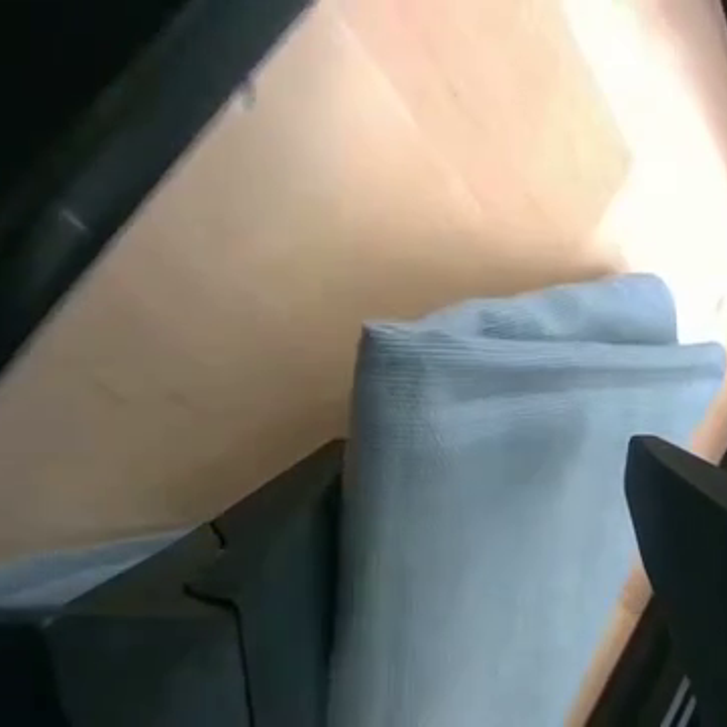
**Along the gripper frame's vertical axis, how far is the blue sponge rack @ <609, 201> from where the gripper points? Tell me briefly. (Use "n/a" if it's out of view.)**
n/a

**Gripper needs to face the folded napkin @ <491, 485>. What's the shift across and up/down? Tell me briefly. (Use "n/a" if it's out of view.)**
0.1 inches left and 0.1 inches down in the gripper's frame.

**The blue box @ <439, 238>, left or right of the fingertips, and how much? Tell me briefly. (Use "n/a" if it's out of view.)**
n/a

